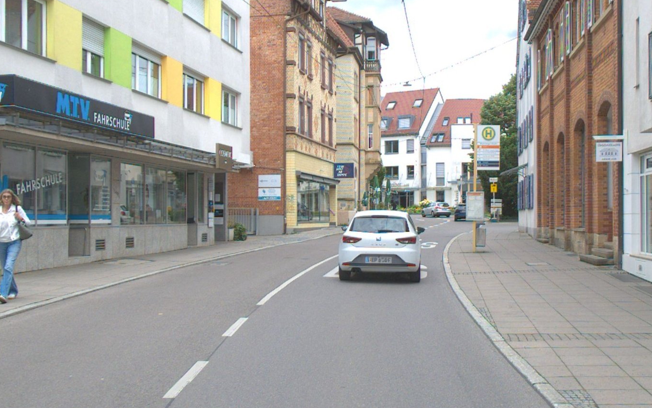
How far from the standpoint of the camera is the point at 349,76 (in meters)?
55.5

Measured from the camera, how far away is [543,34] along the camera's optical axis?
30.3 metres

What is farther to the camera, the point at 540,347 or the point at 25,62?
the point at 25,62

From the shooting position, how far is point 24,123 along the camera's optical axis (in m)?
17.2

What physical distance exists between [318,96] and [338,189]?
11.5m

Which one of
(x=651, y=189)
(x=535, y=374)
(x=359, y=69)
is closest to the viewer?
(x=535, y=374)

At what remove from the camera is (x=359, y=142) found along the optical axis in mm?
58876

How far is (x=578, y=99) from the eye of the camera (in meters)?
22.9

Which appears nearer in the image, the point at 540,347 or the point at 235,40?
the point at 540,347

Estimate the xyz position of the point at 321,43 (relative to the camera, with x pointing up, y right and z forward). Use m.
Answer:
(8.98, -0.24, 45.57)

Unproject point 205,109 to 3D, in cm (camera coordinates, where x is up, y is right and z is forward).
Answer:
(326, -437, 2826)

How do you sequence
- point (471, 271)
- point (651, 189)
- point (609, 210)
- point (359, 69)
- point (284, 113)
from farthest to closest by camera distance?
point (359, 69) → point (284, 113) → point (609, 210) → point (471, 271) → point (651, 189)

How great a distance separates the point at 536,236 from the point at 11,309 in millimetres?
23671

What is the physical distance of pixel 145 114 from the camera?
22941 millimetres

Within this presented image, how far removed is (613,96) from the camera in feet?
60.0

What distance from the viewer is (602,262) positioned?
18.0 m

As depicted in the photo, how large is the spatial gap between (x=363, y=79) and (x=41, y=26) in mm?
42937

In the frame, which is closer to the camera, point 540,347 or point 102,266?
point 540,347

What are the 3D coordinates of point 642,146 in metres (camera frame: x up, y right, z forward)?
(1.13, 6.52, 15.75)

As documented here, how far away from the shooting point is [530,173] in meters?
33.2

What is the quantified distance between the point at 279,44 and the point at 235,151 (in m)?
10.7

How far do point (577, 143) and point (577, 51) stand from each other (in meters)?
2.65

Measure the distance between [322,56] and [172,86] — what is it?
21805mm
